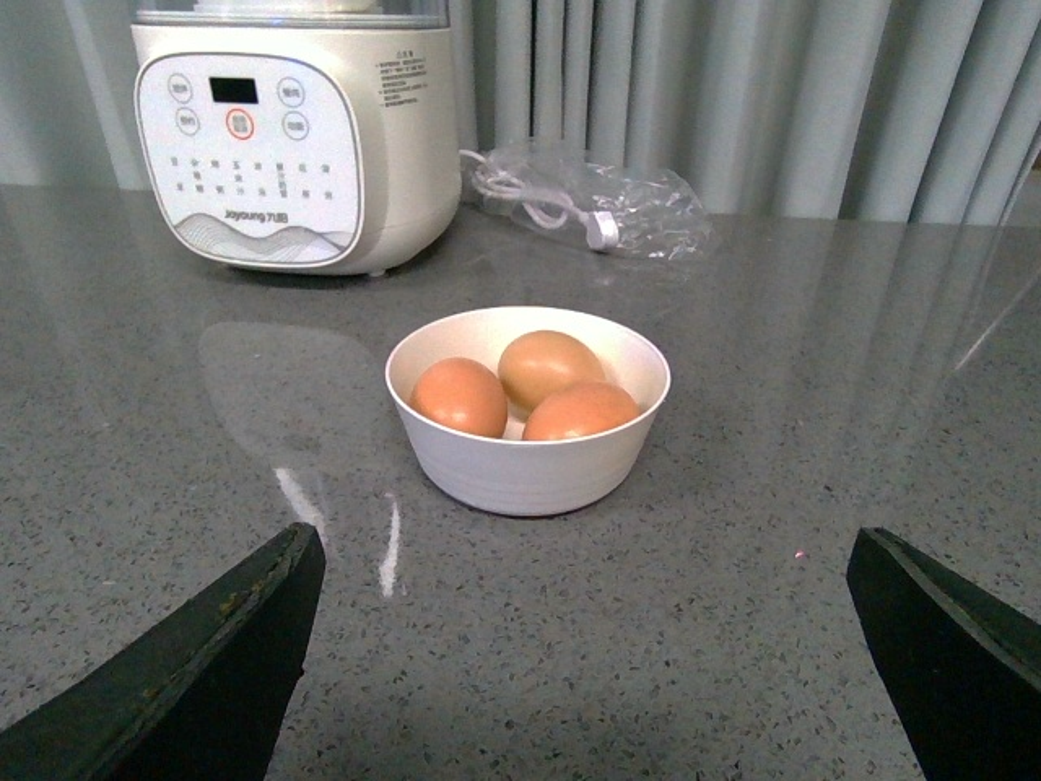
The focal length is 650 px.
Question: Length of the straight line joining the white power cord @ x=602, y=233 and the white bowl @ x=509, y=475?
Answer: around 347 millimetres

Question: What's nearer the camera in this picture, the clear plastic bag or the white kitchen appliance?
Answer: the white kitchen appliance

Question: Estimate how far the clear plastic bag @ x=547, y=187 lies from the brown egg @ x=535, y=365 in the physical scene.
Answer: around 372 millimetres

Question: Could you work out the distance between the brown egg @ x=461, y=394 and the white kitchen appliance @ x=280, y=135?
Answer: around 243 millimetres

